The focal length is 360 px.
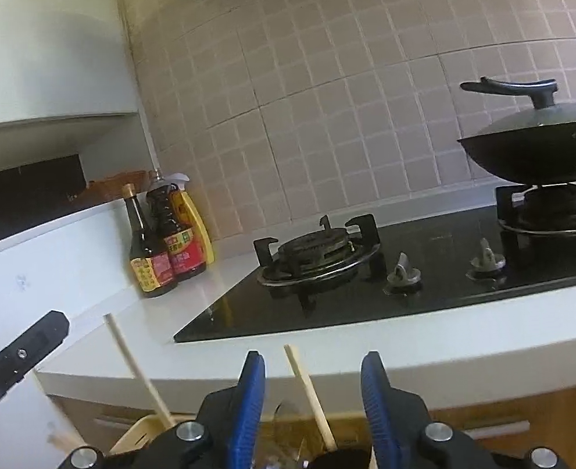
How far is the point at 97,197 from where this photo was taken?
2.809ft

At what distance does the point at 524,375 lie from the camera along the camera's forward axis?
222 millimetres

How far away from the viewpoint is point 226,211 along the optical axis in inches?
38.61

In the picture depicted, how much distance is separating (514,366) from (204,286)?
628 mm

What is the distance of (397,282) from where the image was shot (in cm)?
38.8

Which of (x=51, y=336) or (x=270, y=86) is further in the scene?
(x=270, y=86)

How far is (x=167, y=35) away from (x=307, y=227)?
710mm

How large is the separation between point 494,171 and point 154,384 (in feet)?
1.822

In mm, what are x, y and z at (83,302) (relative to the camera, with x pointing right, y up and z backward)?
(-456, -135, -691)

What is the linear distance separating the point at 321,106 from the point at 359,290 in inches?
21.13

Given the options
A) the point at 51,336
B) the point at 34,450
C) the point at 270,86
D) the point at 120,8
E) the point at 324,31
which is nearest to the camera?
the point at 51,336

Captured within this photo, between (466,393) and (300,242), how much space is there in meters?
0.428

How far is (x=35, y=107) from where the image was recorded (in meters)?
0.643

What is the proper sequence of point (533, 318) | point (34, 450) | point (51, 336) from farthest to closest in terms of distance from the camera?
point (34, 450), point (533, 318), point (51, 336)

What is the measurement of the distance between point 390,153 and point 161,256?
0.583m

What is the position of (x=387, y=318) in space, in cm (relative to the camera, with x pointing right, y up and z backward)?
(10.1, -8.4, -34.7)

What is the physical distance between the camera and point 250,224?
0.966m

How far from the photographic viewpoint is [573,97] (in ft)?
1.939

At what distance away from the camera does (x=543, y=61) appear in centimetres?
59.9

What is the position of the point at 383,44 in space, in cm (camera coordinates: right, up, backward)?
(21.0, 44.9, -73.1)

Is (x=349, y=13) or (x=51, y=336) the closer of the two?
(x=51, y=336)

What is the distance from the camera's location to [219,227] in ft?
3.288

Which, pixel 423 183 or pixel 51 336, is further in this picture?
pixel 423 183
